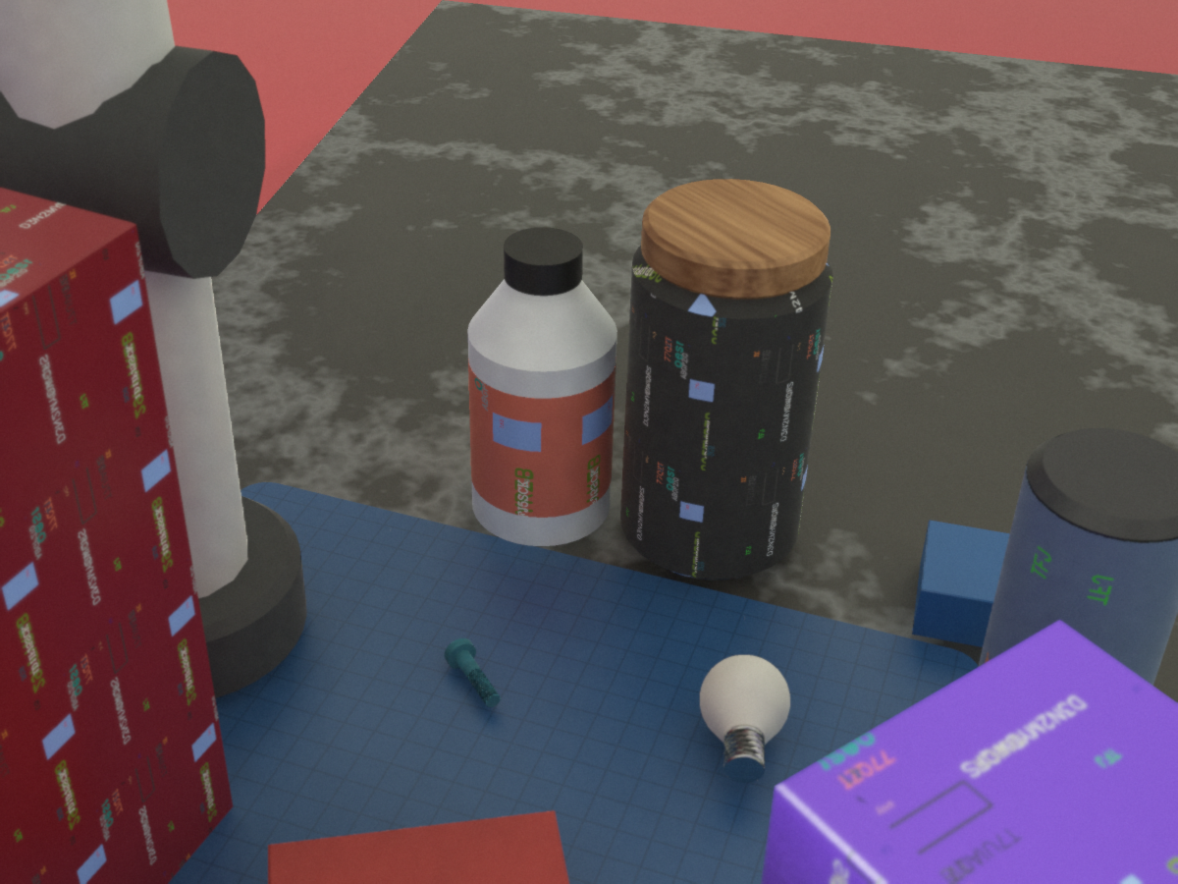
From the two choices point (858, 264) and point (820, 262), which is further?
point (858, 264)

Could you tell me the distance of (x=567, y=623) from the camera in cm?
58.4

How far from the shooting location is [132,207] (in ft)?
1.410

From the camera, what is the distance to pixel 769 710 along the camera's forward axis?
0.517 meters

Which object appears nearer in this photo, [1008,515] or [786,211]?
[786,211]

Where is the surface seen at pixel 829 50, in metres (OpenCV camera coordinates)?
(0.169, -0.275, 1.072)

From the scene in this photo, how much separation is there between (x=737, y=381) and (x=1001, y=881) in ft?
1.043

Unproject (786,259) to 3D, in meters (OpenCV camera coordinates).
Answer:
(0.068, -0.063, 0.524)

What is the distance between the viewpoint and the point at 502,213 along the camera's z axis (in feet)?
2.818

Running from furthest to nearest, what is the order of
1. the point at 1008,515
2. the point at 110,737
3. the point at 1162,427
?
the point at 1162,427 → the point at 1008,515 → the point at 110,737

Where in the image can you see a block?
[958,582]

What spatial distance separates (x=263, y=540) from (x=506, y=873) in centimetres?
17.4

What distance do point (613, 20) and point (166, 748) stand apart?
77.8 centimetres

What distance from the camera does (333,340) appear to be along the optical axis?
746mm

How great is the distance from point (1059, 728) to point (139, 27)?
0.308 metres

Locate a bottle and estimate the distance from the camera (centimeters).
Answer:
(542, 396), 57.8 centimeters

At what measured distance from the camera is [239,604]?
1.761 ft

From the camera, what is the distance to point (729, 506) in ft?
1.895

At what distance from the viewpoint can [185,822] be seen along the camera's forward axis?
1.576ft
